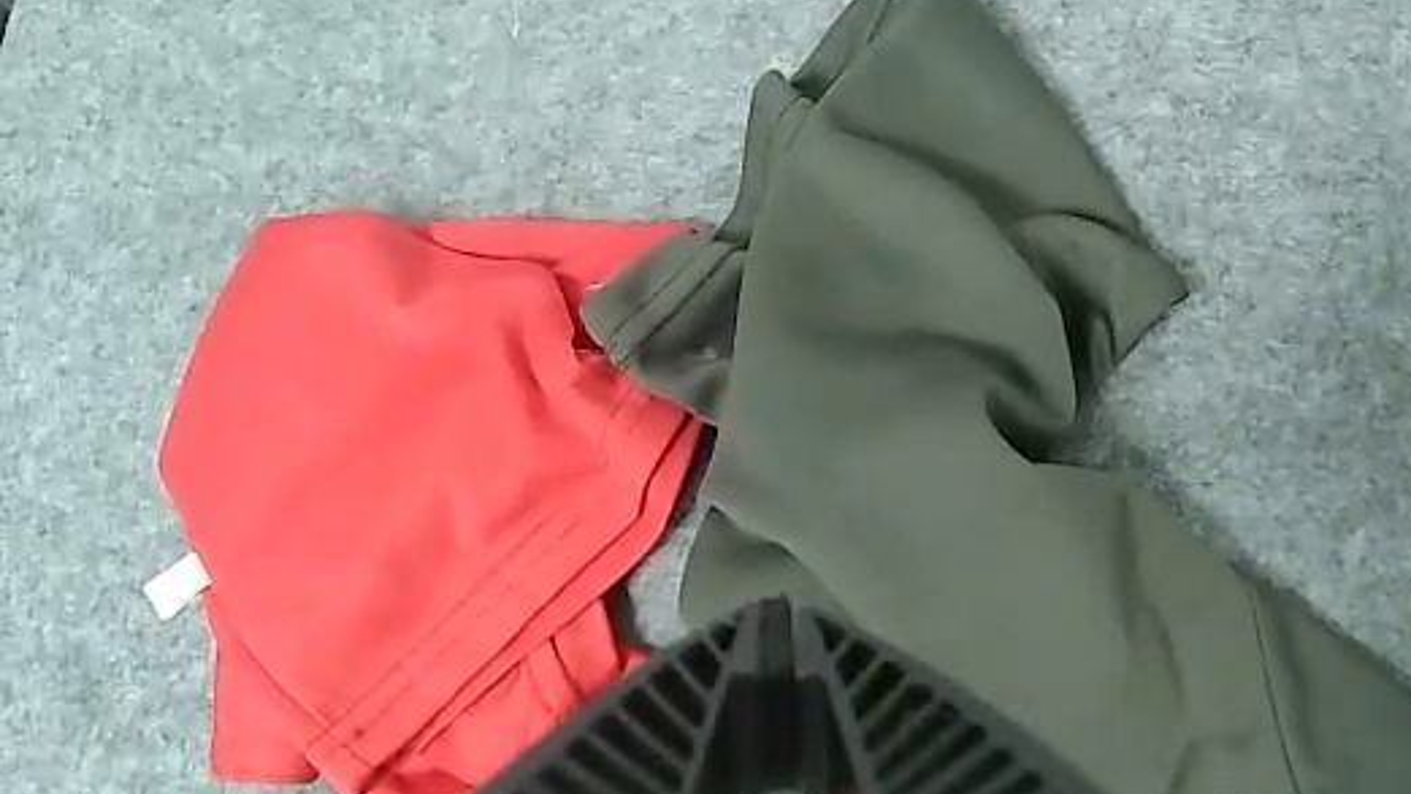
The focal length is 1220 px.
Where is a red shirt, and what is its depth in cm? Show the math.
Location: (407, 478)
Endpoints: (182, 525), (658, 542)
Apparent span = sqrt((658 - 182)^2 + (542 - 525)^2) = 476 px
Real span: about 13.5 cm
Distance = focal length * real span / apparent span = 1220 * 13.5 / 476 = 34.6 cm
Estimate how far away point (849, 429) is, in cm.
27.8
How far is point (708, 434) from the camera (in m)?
0.347
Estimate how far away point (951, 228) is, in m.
0.309
